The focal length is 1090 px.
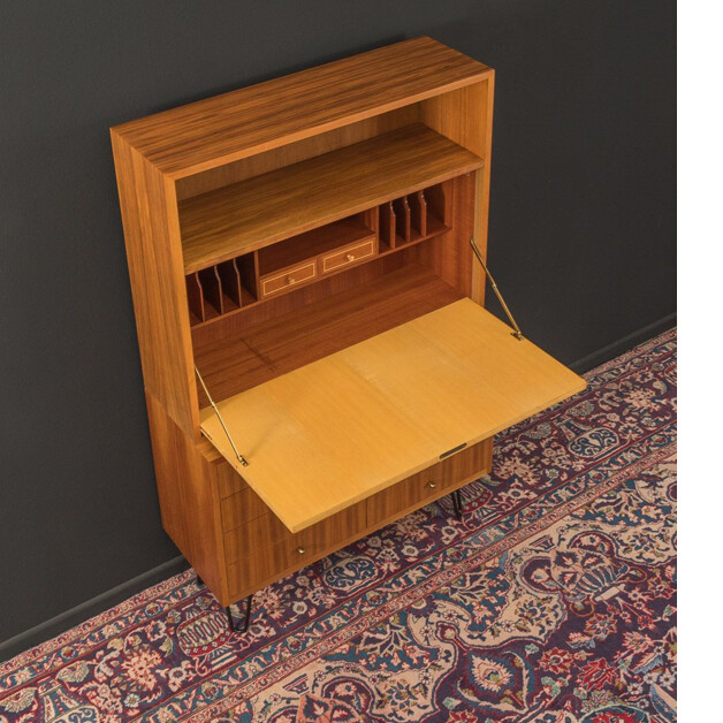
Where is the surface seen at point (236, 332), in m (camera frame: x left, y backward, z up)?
(0.39, -3.41, 0.09)

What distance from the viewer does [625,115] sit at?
4.07m

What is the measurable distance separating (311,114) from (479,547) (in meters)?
1.78

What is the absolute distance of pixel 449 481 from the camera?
12.5 ft

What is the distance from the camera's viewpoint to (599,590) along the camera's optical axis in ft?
12.4

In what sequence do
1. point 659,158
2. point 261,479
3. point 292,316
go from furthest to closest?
point 659,158 → point 292,316 → point 261,479

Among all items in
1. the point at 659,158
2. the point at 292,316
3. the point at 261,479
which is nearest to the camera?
the point at 261,479

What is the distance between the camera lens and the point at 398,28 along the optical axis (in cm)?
325

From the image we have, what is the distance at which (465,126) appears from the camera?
3.30m

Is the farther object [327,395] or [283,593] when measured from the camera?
[283,593]

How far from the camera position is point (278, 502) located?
282 cm

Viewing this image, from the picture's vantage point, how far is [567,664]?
3517 millimetres

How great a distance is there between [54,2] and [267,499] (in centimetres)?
134

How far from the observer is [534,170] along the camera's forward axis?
12.9 feet

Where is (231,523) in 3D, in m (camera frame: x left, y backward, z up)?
(0.40, -3.31, -0.49)

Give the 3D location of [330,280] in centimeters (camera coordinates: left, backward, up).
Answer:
(10, -356, 27)

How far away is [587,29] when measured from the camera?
373cm

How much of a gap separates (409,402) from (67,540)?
4.01 ft

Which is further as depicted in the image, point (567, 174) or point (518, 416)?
point (567, 174)

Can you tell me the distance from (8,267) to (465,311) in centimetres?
142

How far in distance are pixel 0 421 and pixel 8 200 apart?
68 centimetres

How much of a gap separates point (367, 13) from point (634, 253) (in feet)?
6.02

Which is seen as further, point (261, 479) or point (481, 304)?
point (481, 304)
